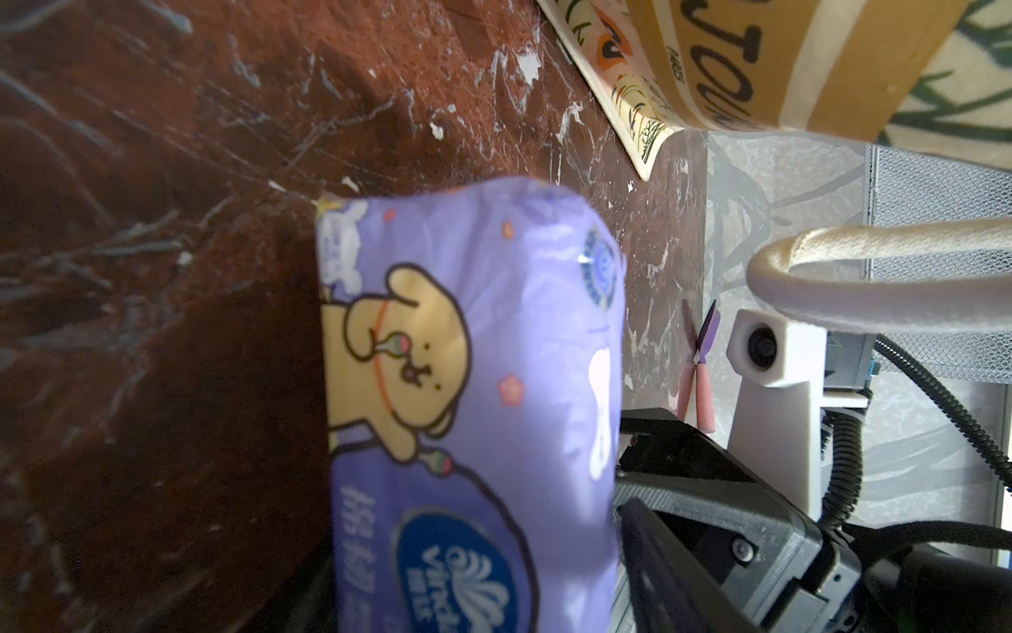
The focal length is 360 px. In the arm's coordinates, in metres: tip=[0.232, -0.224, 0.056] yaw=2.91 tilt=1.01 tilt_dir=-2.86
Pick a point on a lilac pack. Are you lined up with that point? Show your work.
Lilac pack: pixel (472, 295)
Going straight down, the gripper lands at: (398, 470)
Offset right in the picture ≈ -0.029 m (measured in the arm's xy plane; from this camera angle, the point appears right of the landing spot)
Offset up in the picture ≈ 0.055 m
Picture right, in the arm's axes = (cos(yaw), sin(yaw)) = (cos(2.91), sin(2.91)) = (-0.973, 0.230)
Picture up, in the arm's axes = (-sin(yaw), cos(yaw)) = (-0.230, -0.973)
Move = offset right * picture right + offset up * picture up = -0.029 * (-0.973, 0.230) + 0.055 * (-0.230, -0.973) = (0.016, -0.060) m
Target = tip + move = (0.232, -0.224) + (0.016, -0.060) = (0.248, -0.284) m
Distance to move = sqrt(0.016^2 + (-0.060)^2) = 0.062 m
Lined up (within 0.02 m)? 0.062 >= 0.02, so no
